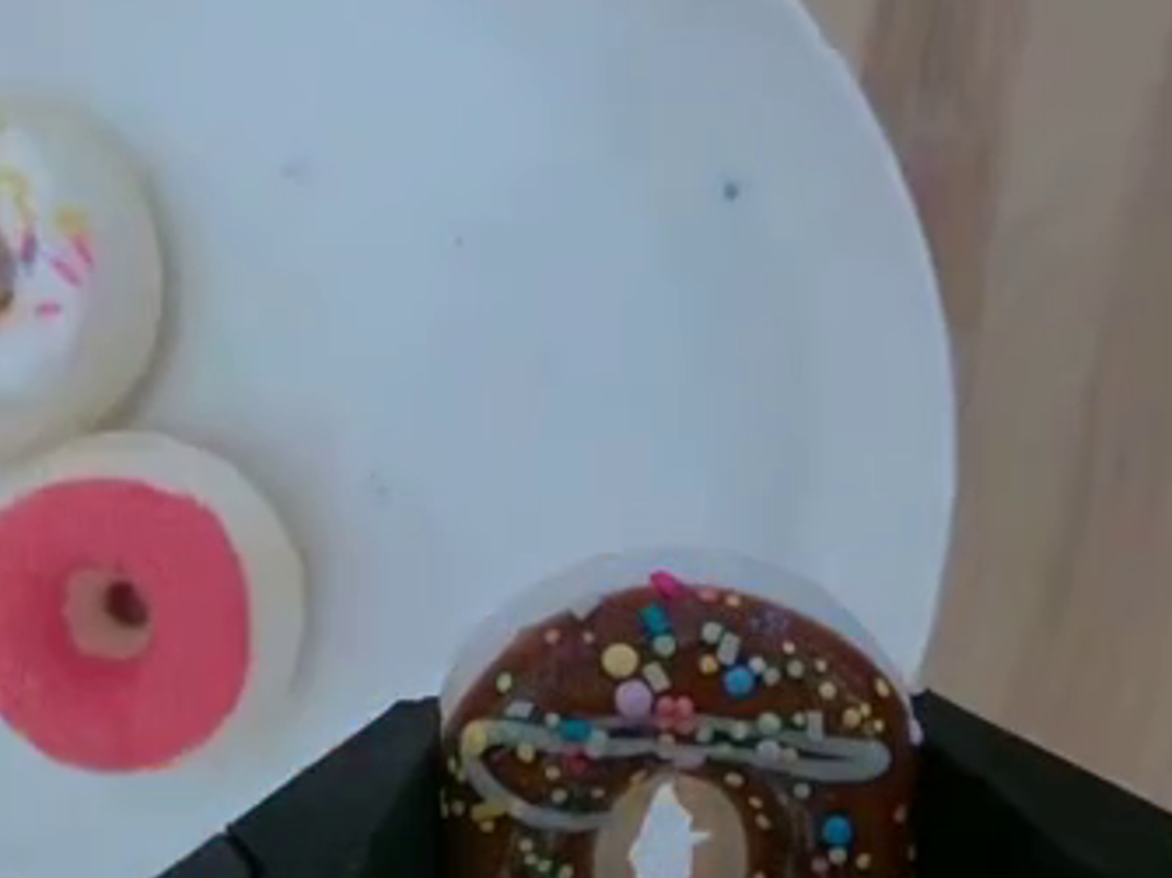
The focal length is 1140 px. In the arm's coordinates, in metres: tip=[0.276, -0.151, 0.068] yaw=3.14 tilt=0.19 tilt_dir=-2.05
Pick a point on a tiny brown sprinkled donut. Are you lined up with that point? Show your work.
Tiny brown sprinkled donut: pixel (683, 844)
Going straight down, the gripper lands at: (652, 718)
Offset right in the image ~ -0.001 m
Offset up in the image ~ -0.003 m
Image right, in the arm's axes = (cos(yaw), sin(yaw)) = (cos(3.14), sin(3.14)) = (-1.000, 0.002)
Image up, in the arm's axes = (-sin(yaw), cos(yaw)) = (-0.002, -1.000)
Move = offset right * image right + offset up * image up = -0.001 * (-1.000, 0.002) + (-0.003) * (-0.002, -1.000) = (0.001, 0.003) m
Target = tip + move = (0.276, -0.151) + (0.001, 0.003) = (0.277, -0.148) m
Length of the move = sqrt(0.001**2 + 0.003**2) = 0.003 m
Lined up (within 0.02 m)? 0.003 < 0.02, so yes
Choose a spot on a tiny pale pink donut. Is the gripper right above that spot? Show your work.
Tiny pale pink donut: pixel (89, 701)
Going straight down, the gripper lands at: (652, 718)
Offset right in the image ~ -0.071 m
Offset up in the image ~ -0.015 m
Image right, in the arm's axes = (cos(yaw), sin(yaw)) = (cos(3.14), sin(3.14)) = (-1.000, 0.002)
Image up, in the arm's axes = (-sin(yaw), cos(yaw)) = (-0.002, -1.000)
Move = offset right * image right + offset up * image up = -0.071 * (-1.000, 0.002) + (-0.015) * (-0.002, -1.000) = (0.071, 0.015) m
Target = tip + move = (0.276, -0.151) + (0.071, 0.015) = (0.347, -0.136) m
Length of the move = sqrt(0.071**2 + 0.015**2) = 0.073 m
Lined up (within 0.02 m)? 0.073 >= 0.02, so no
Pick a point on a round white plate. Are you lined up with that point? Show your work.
Round white plate: pixel (575, 197)
Going straight down, the gripper lands at: (652, 718)
Offset right in the image ~ 0.000 m
Offset up in the image ~ 0.055 m
Image right, in the arm's axes = (cos(yaw), sin(yaw)) = (cos(3.14), sin(3.14)) = (-1.000, 0.002)
Image up, in the arm's axes = (-sin(yaw), cos(yaw)) = (-0.002, -1.000)
Move = offset right * image right + offset up * image up = 0.000 * (-1.000, 0.002) + 0.055 * (-0.002, -1.000) = (0.000, -0.055) m
Target = tip + move = (0.276, -0.151) + (0.000, -0.055) = (0.276, -0.206) m
Length of the move = sqrt(0.000**2 + (-0.055)**2) = 0.055 m
Lined up (within 0.02 m)? 0.055 >= 0.02, so no
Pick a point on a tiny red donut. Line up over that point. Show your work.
Tiny red donut: pixel (120, 613)
Going straight down, the gripper lands at: (652, 718)
Offset right in the image ~ -0.067 m
Offset up in the image ~ -0.004 m
Image right, in the arm's axes = (cos(yaw), sin(yaw)) = (cos(3.14), sin(3.14)) = (-1.000, 0.002)
Image up, in the arm's axes = (-sin(yaw), cos(yaw)) = (-0.002, -1.000)
Move = offset right * image right + offset up * image up = -0.067 * (-1.000, 0.002) + (-0.004) * (-0.002, -1.000) = (0.067, 0.004) m
Target = tip + move = (0.276, -0.151) + (0.067, 0.004) = (0.343, -0.147) m
Length of the move = sqrt(0.067**2 + 0.004**2) = 0.067 m
Lined up to begin with (within 0.02 m)? 0.067 >= 0.02, so no
